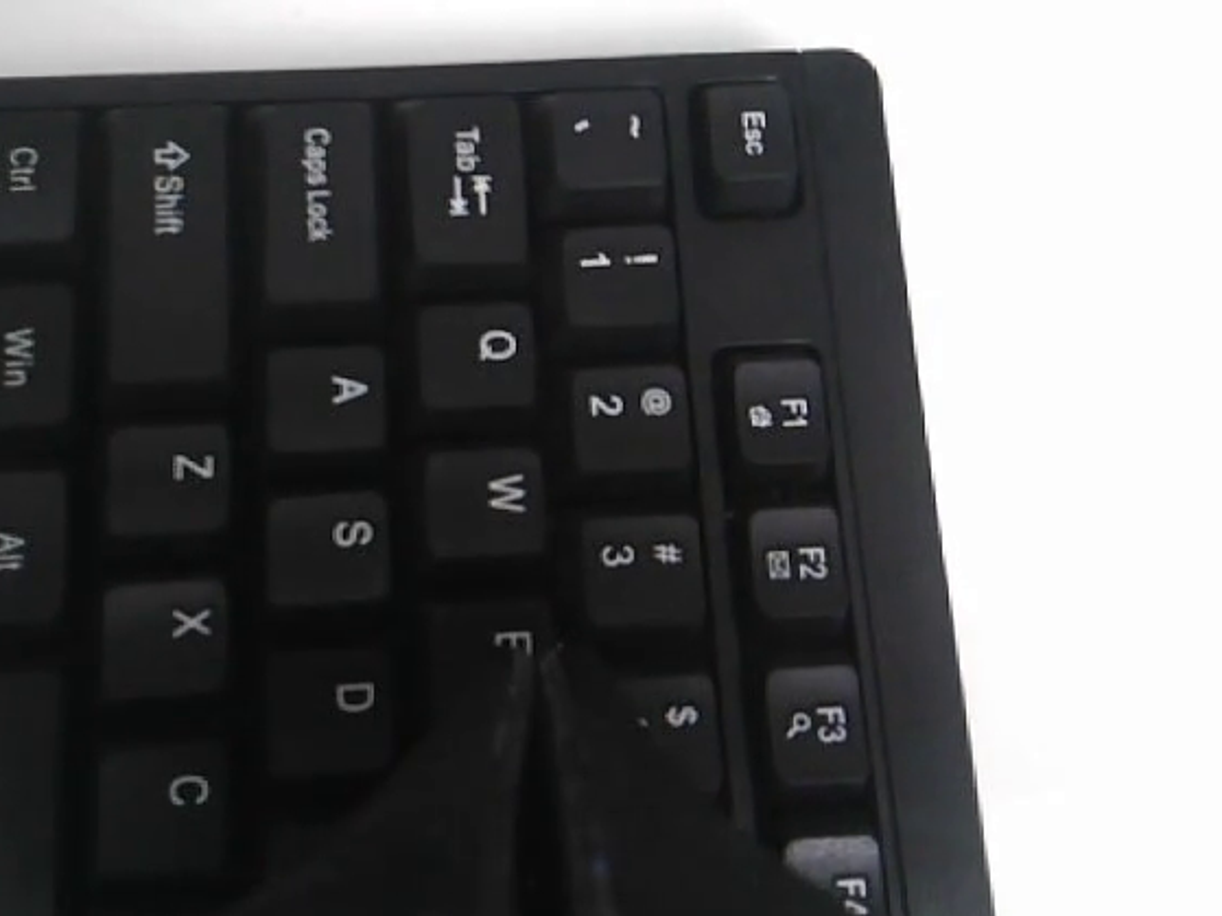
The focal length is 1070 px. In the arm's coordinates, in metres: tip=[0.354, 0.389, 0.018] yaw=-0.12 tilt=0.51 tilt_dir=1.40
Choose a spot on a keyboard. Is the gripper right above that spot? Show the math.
Keyboard: pixel (263, 403)
Going straight down, the gripper lands at: (531, 780)
Gap right in the picture ≈ -0.034 m
Gap up in the picture ≈ 0.044 m
Picture right, in the arm's axes = (cos(yaw), sin(yaw)) = (cos(-0.12), sin(-0.12)) = (0.993, -0.120)
Picture up, in the arm's axes = (-sin(yaw), cos(yaw)) = (0.120, 0.993)
Move = gap right × picture right + gap up × picture up = -0.034 × (0.993, -0.120) + 0.044 × (0.120, 0.993) = (-0.028, 0.048) m
New position = tip + move = (0.354, 0.389) + (-0.028, 0.048) = (0.326, 0.437) m
Distance to move = √((-0.028)² + 0.048²) = 0.056 m
Lined up (within 0.02 m)? 0.056 ≥ 0.02, so no
